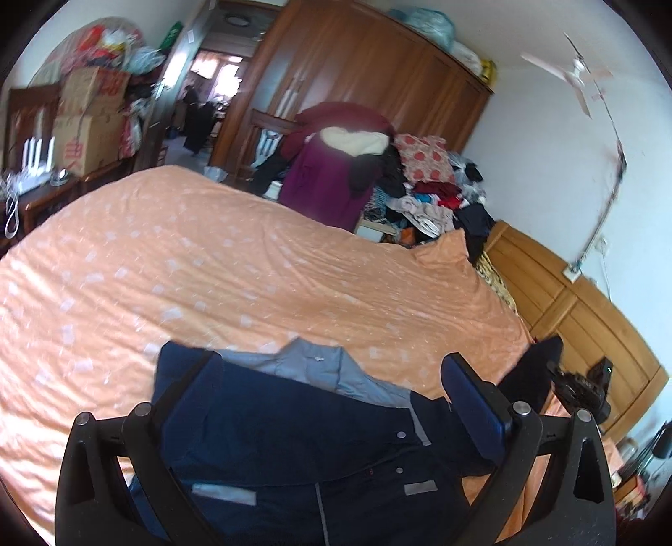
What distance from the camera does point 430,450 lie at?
1.279 feet

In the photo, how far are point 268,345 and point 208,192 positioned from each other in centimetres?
77.4

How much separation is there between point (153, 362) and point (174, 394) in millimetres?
361

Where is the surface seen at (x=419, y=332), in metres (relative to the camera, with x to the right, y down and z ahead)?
(0.269, 0.160, 0.769)

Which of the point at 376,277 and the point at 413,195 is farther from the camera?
the point at 413,195

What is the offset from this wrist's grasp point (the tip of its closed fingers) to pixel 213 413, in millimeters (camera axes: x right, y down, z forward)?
(-178, 162, 188)

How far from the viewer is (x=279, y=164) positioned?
1.507 meters

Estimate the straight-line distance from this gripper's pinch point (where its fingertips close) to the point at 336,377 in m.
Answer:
0.394

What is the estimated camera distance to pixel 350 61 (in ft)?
5.073

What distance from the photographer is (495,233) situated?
4.918 feet

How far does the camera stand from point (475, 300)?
1.061m

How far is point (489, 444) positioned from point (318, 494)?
1.077 ft

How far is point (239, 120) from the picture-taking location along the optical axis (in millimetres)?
1715

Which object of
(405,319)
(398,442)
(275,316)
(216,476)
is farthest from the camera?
(405,319)

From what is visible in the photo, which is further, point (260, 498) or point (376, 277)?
point (376, 277)

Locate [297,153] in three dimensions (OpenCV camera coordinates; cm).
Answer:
(-22.3, -78.6, 146.4)

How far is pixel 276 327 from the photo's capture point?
1.790 feet

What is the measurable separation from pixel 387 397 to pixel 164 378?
0.420 m

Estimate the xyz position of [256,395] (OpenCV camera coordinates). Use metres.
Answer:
(-0.125, 0.187, 0.379)

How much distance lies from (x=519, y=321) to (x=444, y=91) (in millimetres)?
2037

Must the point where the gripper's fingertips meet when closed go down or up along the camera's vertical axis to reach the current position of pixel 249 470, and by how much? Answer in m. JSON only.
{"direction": "down", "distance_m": 0.220}

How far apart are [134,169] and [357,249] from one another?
212.6 cm

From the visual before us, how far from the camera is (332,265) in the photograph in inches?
36.52

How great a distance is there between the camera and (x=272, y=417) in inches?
14.09

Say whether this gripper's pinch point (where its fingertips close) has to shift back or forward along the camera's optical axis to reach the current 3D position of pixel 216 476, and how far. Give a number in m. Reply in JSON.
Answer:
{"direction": "forward", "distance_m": 0.105}

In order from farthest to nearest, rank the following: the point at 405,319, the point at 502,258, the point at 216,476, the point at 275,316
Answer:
the point at 502,258, the point at 405,319, the point at 275,316, the point at 216,476

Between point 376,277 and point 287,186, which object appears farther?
point 287,186
